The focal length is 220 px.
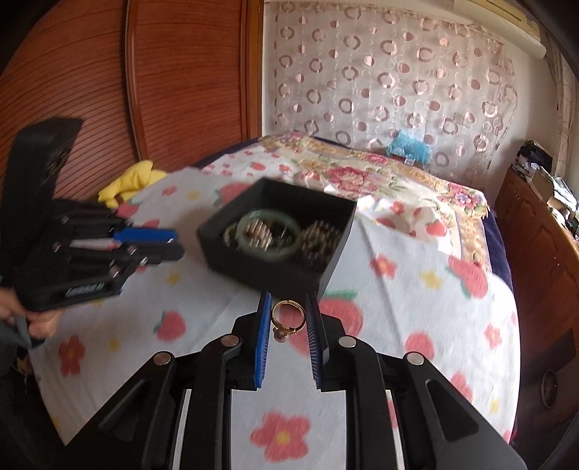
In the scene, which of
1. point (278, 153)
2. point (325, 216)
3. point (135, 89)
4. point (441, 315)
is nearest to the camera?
point (441, 315)

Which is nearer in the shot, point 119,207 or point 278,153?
point 119,207

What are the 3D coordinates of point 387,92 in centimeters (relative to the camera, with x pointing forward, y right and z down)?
(142.3, 83.4, -127.3)

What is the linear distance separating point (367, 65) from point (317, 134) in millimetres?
859

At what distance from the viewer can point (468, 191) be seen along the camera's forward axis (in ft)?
3.112

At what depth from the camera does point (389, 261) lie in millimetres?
252

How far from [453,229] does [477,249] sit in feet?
0.469

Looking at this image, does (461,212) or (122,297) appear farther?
(461,212)

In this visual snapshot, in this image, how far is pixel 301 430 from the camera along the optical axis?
0.124 metres

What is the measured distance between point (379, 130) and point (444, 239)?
1547 millimetres

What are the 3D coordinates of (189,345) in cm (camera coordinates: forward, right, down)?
(17.3, -9.0, 9.3)

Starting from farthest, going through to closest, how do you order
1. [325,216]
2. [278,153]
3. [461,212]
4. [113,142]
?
[278,153] → [461,212] → [113,142] → [325,216]

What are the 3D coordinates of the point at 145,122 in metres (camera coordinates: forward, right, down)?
(0.675, -0.591, -0.502)

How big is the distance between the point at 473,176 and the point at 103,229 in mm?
2241

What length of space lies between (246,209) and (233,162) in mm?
789

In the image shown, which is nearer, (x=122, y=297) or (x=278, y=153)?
(x=122, y=297)

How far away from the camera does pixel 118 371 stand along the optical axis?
13.9 cm

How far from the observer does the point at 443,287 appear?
22.0 centimetres

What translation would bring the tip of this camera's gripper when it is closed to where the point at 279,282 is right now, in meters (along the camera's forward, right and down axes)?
(0.059, -0.009, -0.003)

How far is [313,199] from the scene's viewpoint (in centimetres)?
26.8

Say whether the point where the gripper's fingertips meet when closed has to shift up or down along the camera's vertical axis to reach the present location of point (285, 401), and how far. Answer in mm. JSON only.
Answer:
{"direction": "down", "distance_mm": 86}

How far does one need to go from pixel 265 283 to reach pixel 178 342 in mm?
101

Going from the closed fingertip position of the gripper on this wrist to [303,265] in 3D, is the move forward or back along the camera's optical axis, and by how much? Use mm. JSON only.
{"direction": "forward", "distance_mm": 94}

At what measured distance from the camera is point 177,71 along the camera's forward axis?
2.200 feet

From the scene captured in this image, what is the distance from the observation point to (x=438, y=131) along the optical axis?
1.392 meters

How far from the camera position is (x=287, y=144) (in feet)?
4.102

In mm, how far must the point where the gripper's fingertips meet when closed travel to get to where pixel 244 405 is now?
97
